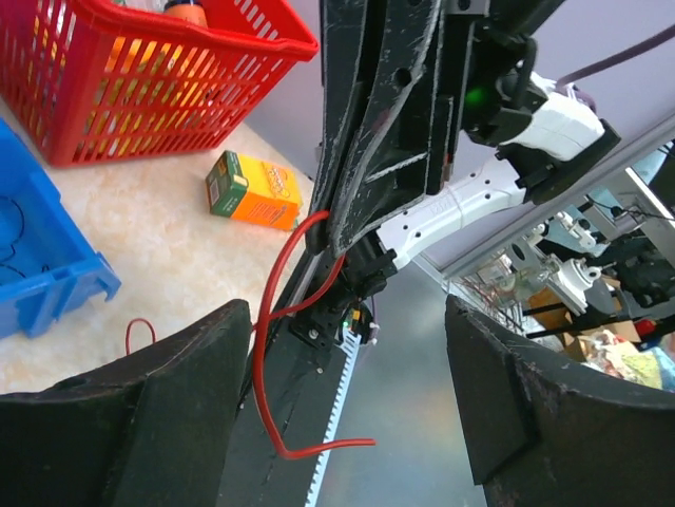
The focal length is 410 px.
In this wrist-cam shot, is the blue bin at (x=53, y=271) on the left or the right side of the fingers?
My answer: left.
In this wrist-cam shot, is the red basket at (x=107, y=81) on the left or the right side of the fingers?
My answer: left.
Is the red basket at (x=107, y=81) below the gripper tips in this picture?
No.
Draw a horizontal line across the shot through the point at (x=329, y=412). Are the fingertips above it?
Yes.
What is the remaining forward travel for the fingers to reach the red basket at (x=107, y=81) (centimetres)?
About 29.9 cm, forward only.
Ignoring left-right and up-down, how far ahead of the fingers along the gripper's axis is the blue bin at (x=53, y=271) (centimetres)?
Still 10.6 cm.
